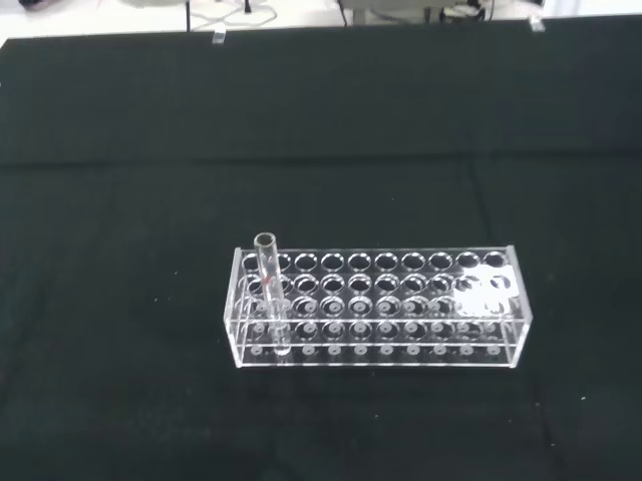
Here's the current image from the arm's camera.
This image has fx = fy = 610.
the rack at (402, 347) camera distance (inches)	21.9
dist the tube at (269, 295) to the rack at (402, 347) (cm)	14.3
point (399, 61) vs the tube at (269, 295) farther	point (399, 61)
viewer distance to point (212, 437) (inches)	20.0
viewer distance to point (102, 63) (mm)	928
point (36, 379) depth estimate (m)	0.552
